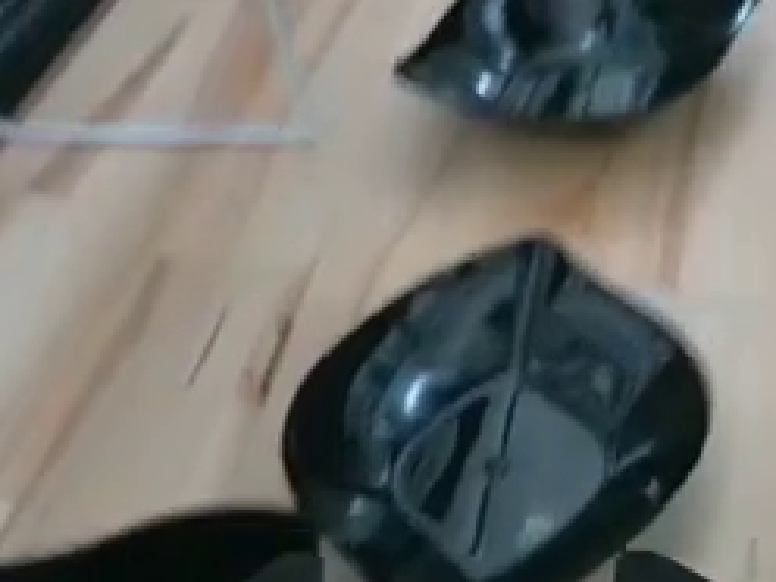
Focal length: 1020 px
Ignore everything else; how wide is the rounded dish? Roughly is fine.
approximately 3 in

Estimate the camera's range to the rounded dish. Roughly is fine.
approximately 8 in

